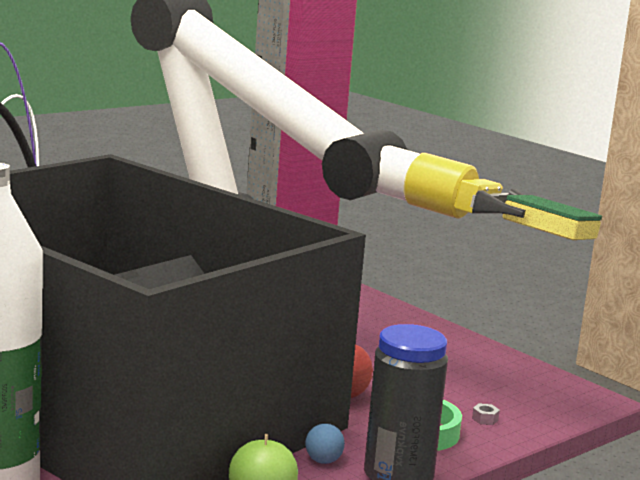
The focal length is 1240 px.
**Question:** What's the z-distance of the ball at pixel x=325, y=443 from the camera (feet)?
**Answer:** 4.1 ft

**Question:** How far back from the lens is the nut at pixel x=485, y=414 (feet)?
**Answer:** 4.5 ft

**Question:** which one closer to camera, the sponge at pixel x=555, y=217 or the spot at x=189, y=167?
**Answer:** the sponge at pixel x=555, y=217

**Question:** Depth of the jar at pixel x=406, y=403 from the viewer (feet)?
**Answer:** 3.9 ft

**Question:** Based on this photo, what's the distance between the sponge at pixel x=555, y=217 and the jar at pixel x=406, y=403 (feet)?
**Answer:** 1.0 ft

**Question:** The spot at x=288, y=270 and the spot at x=395, y=177: how much farther off is the second one (feet)?
**Answer:** 0.8 ft

**Question:** How far does the camera sit from the spot at x=224, y=183 (feet)?
**Answer:** 5.4 ft

